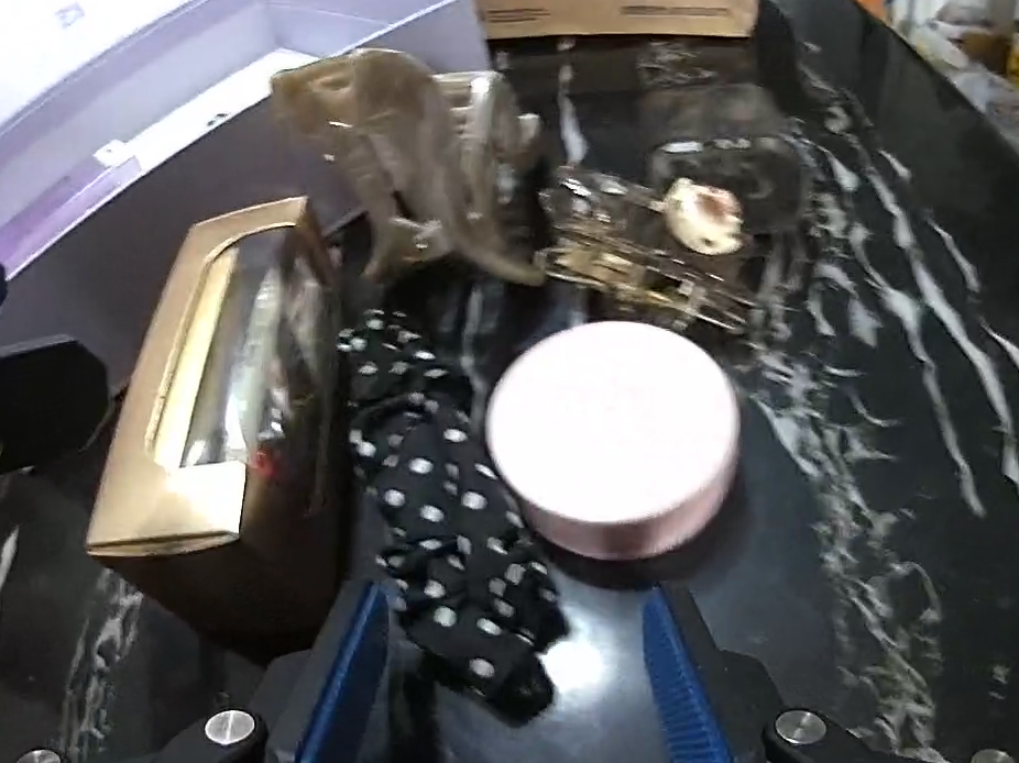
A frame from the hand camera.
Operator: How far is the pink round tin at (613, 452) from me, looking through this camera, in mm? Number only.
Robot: 128
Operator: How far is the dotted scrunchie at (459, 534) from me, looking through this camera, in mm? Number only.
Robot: 120
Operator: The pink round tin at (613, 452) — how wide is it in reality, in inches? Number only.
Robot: 1.9
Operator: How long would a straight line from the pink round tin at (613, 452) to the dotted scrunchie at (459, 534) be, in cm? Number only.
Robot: 3.3
